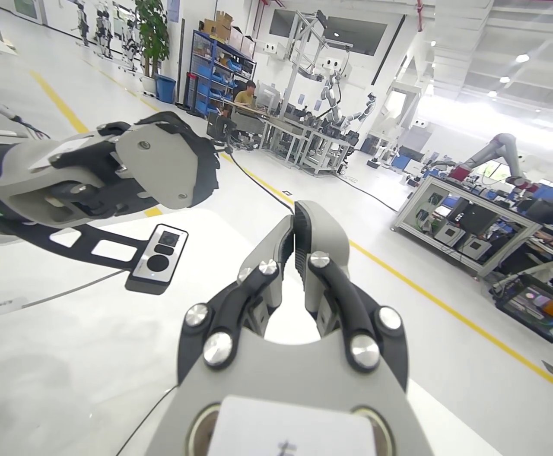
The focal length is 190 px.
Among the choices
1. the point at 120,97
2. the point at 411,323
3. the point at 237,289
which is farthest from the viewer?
the point at 120,97

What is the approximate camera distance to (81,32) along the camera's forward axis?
15.428 feet

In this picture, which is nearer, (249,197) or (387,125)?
(249,197)

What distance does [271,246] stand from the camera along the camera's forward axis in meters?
0.096

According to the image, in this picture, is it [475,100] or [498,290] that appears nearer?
[498,290]

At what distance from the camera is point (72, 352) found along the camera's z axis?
25.4 cm

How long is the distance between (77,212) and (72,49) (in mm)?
7827

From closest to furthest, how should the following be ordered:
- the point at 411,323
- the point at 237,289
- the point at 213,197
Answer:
1. the point at 237,289
2. the point at 411,323
3. the point at 213,197

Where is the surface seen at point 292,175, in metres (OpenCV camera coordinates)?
(-0.009, -0.709, 3.589)

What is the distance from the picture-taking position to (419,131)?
233.72 inches

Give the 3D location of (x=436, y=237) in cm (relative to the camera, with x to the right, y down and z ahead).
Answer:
(201.2, 33.7, 269.4)

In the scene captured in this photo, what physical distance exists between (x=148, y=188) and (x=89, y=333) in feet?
1.027

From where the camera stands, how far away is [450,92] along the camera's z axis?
17.809 ft

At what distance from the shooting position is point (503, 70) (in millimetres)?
4400

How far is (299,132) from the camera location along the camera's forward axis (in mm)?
3976

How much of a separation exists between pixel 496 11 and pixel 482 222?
4.114 metres

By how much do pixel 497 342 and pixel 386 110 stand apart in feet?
20.607

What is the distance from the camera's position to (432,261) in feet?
8.423

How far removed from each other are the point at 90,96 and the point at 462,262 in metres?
6.163

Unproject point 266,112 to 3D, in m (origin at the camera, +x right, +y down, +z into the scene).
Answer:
(-0.576, -2.175, 4.116)

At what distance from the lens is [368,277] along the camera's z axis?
1.775 meters

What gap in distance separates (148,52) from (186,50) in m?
0.814

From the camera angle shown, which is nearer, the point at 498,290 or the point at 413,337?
the point at 413,337
